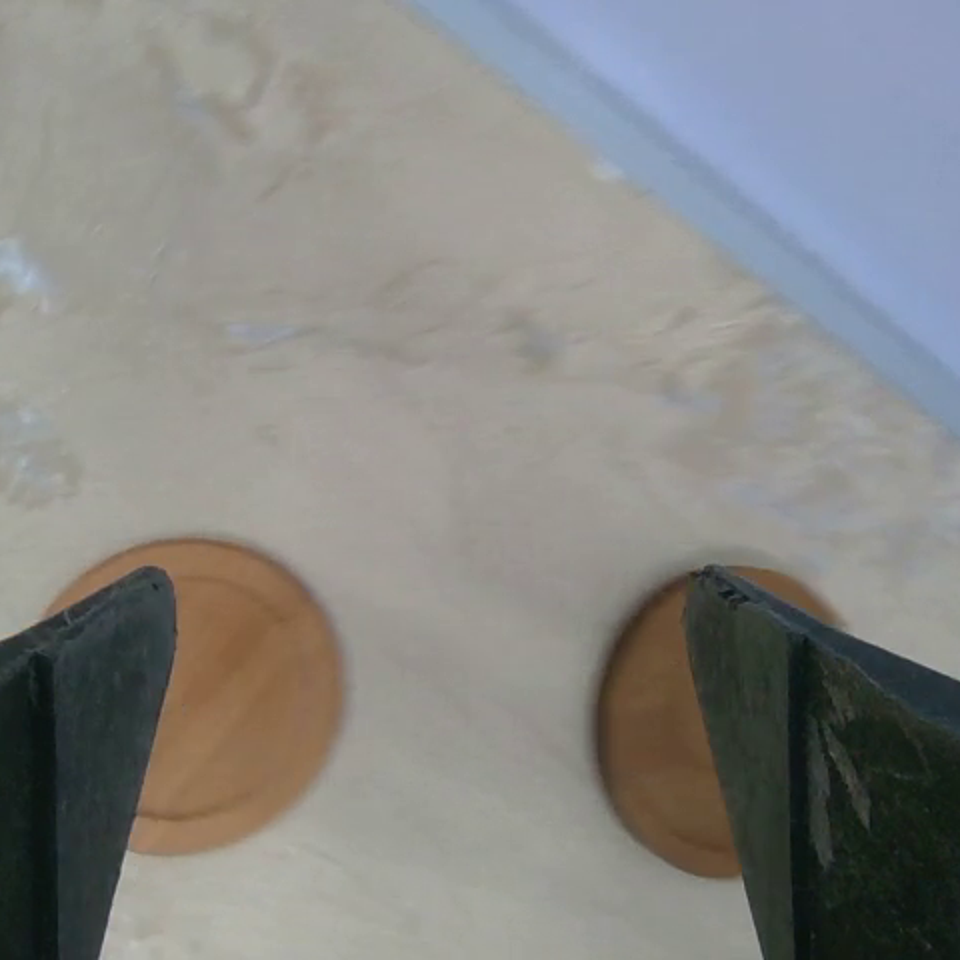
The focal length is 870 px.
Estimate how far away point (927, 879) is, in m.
0.077
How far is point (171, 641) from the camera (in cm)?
14.9
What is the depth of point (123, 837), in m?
0.125
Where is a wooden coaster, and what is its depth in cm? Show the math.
Position in the image: (249, 725)
Endpoints: (164, 542), (260, 826)
Apparent size = √((260 − 164)² + (826 − 542)²) = 300 px
Real size ≈ 8.9 cm
Depth = focal length × real size ÷ apparent size = 870 × 8.9 ÷ 300 = 25.8 cm
